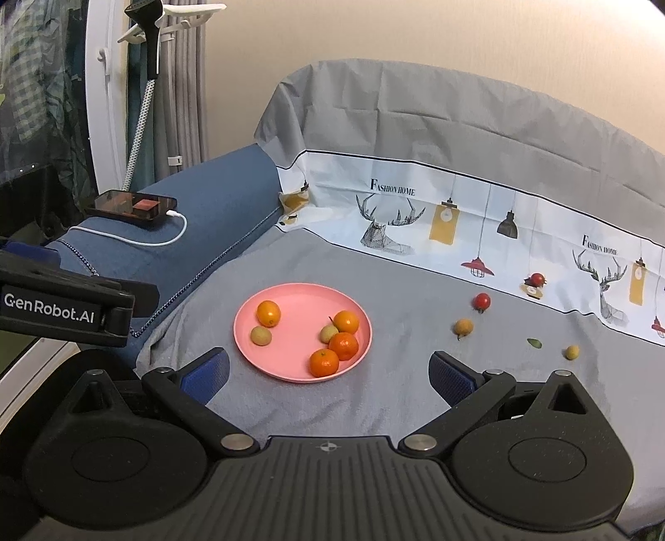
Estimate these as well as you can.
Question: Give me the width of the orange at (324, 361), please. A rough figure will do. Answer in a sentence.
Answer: I'd estimate 37 millimeters.

